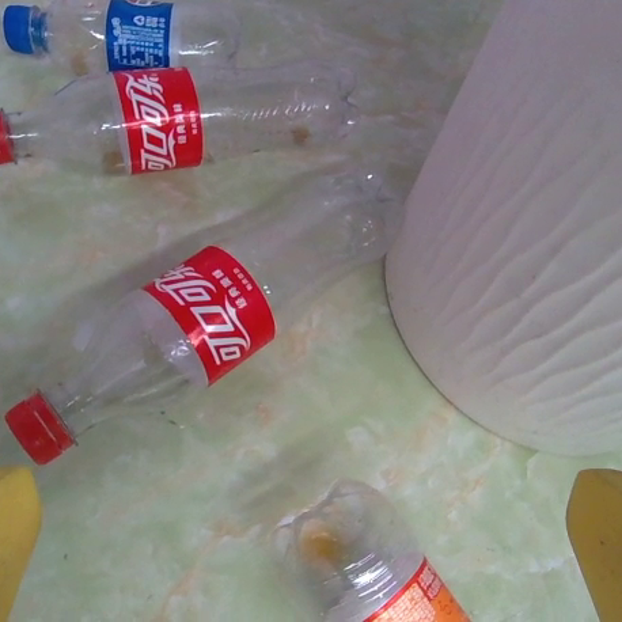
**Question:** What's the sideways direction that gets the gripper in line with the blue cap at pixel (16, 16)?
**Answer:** left

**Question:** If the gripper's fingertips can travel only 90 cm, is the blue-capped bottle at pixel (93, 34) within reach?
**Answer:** yes

